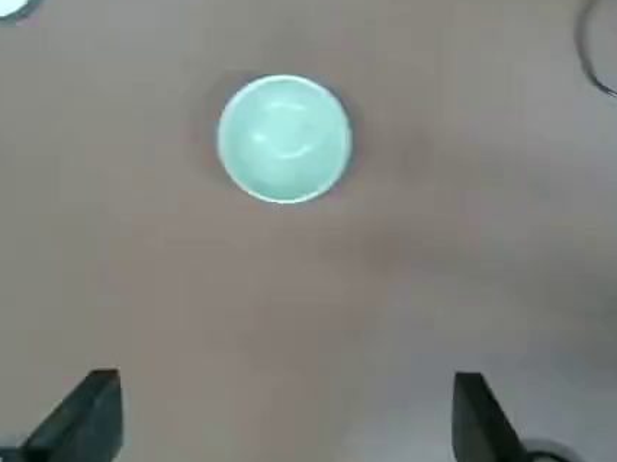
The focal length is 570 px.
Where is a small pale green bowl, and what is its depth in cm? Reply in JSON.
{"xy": [283, 125], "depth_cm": 57.0}
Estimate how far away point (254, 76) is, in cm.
57.1
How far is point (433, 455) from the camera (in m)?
0.668
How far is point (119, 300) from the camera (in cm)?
61.6
